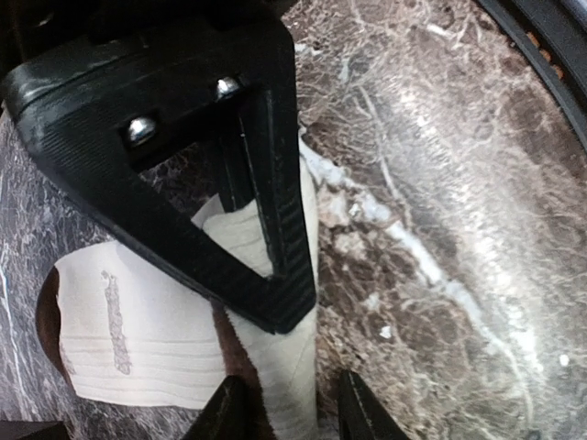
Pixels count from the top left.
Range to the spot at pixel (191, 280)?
67 millimetres

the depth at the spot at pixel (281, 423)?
86 millimetres

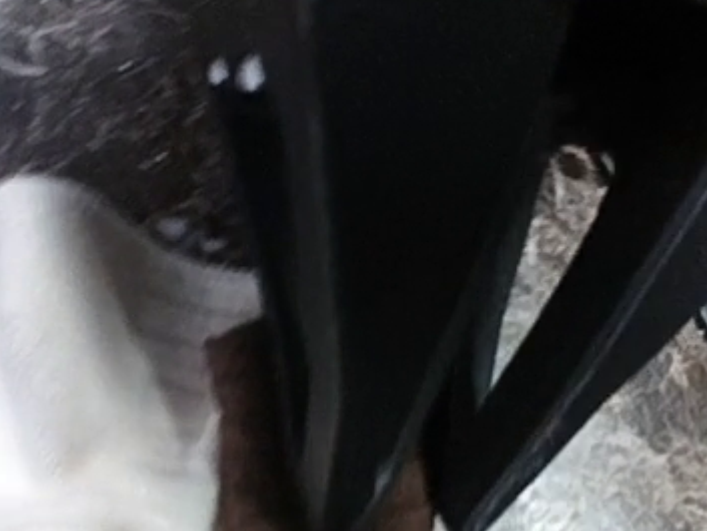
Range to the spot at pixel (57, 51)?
122 millimetres

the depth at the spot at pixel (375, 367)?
64 millimetres

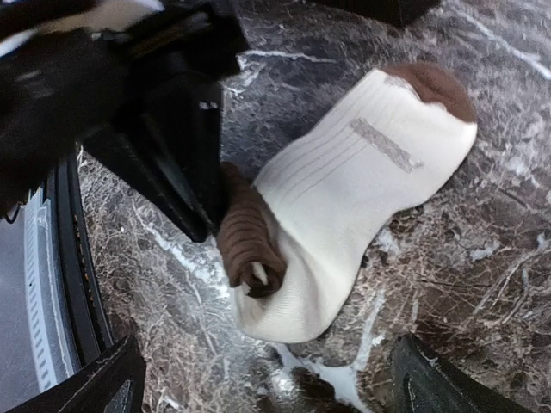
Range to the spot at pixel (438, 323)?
101 millimetres

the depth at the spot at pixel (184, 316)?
154 millimetres

